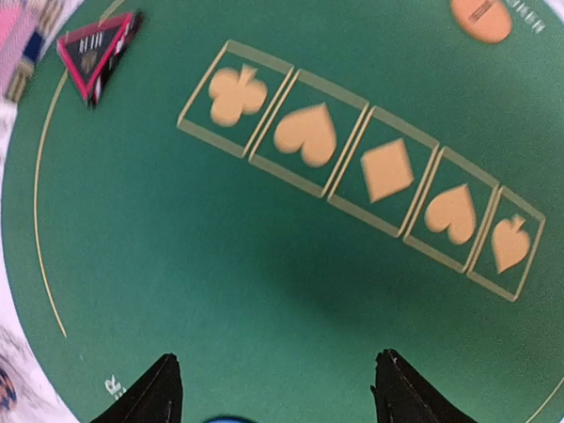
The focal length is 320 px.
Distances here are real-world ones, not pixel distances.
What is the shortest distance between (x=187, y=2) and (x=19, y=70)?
0.128 meters

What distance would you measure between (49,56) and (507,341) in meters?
0.361

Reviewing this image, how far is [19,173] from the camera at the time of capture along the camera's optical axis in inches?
6.53

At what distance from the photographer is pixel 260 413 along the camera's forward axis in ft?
0.503

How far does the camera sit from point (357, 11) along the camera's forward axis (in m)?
0.172

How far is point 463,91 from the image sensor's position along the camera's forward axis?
167 millimetres

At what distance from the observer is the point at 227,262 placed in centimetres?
16.0

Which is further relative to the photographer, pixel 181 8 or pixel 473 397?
pixel 181 8

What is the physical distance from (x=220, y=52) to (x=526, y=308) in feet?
0.799

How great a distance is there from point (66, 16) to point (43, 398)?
0.277 m

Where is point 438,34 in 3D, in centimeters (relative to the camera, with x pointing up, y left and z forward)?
(11.4, -10.1, 17.1)

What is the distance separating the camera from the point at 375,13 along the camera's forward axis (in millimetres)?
172

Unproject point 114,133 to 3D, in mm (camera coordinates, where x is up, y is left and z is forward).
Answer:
(45, 97, 166)

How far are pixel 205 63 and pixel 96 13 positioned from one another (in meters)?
0.105

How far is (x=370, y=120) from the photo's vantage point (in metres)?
0.166

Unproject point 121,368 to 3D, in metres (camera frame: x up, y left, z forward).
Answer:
(-0.091, 0.091, 0.155)

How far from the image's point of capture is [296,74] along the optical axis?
16.8 centimetres

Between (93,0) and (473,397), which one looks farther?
(93,0)

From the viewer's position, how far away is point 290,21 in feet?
0.561

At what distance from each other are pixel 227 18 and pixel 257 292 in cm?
16.0
